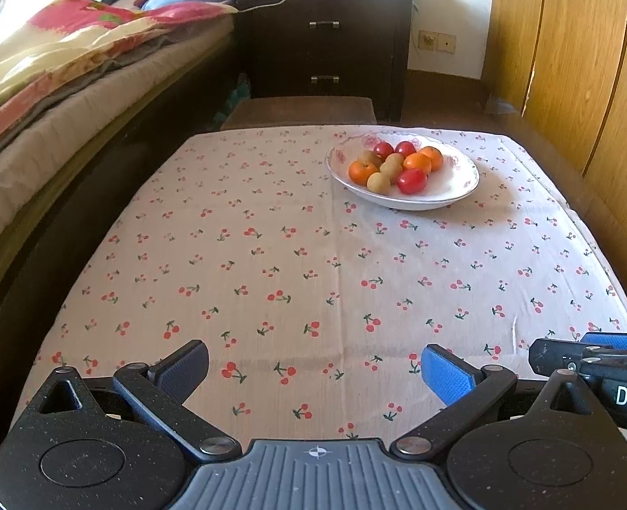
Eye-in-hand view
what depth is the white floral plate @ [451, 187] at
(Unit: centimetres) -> 37.6
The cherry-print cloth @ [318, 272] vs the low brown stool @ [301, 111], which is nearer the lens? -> cherry-print cloth
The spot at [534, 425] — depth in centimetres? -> 5.7
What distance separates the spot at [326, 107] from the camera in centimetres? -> 60.3
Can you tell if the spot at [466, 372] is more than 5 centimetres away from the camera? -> Yes.
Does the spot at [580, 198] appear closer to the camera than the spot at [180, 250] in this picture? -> No.
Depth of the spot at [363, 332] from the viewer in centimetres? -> 24.8
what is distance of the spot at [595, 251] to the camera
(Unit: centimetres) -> 29.5
